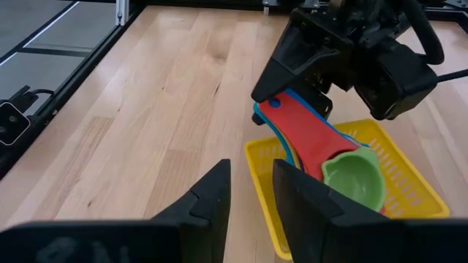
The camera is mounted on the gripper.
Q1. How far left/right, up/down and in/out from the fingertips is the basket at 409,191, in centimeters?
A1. 16.5 cm right, then 8.3 cm down, then 10.2 cm forward.

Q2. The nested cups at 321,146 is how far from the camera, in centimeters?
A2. 18.0 cm.

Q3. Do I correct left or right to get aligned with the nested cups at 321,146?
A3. Right.

